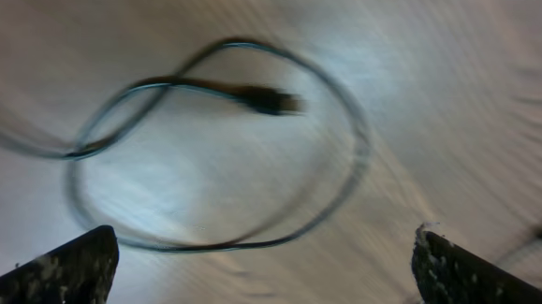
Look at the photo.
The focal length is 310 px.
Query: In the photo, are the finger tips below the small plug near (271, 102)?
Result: yes
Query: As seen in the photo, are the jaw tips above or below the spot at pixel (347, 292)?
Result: above
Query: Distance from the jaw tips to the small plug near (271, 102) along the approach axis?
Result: 0.135 m
